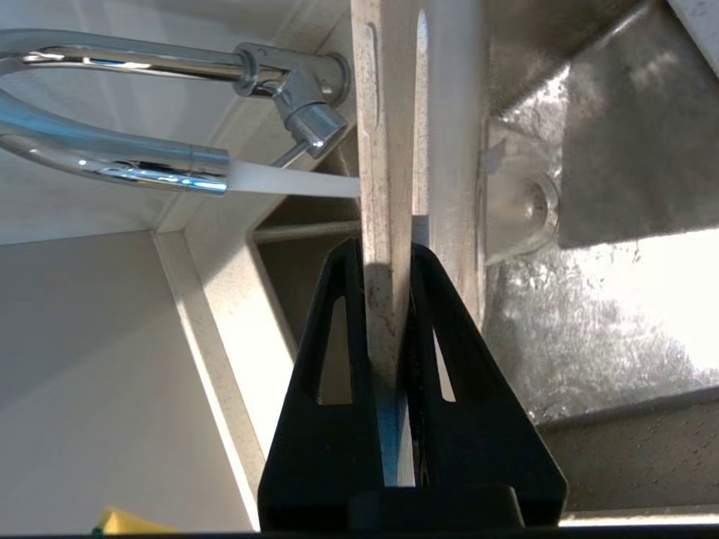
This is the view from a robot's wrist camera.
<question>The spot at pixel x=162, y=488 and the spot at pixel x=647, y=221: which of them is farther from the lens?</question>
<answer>spot at pixel x=162, y=488</answer>
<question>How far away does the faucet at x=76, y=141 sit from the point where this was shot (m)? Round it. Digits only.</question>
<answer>0.21</answer>
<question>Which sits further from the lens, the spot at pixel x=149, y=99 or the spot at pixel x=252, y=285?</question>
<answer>spot at pixel x=252, y=285</answer>
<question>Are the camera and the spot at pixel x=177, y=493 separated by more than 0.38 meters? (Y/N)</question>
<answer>Y</answer>
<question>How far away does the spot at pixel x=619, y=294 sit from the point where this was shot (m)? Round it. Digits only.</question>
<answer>0.52</answer>
